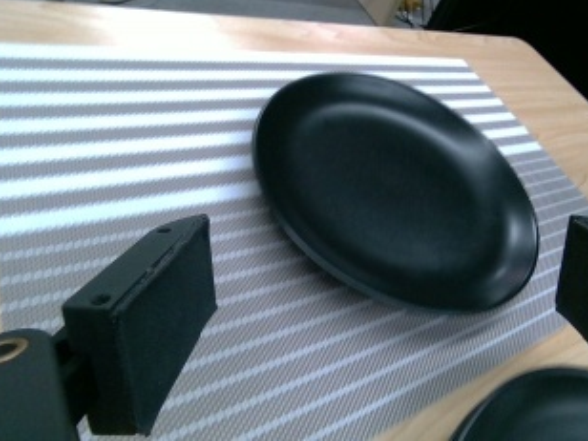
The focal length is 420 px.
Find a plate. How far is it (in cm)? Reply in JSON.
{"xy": [392, 189], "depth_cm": 30.0}
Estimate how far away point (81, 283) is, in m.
0.193
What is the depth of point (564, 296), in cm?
9.5
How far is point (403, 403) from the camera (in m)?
0.214
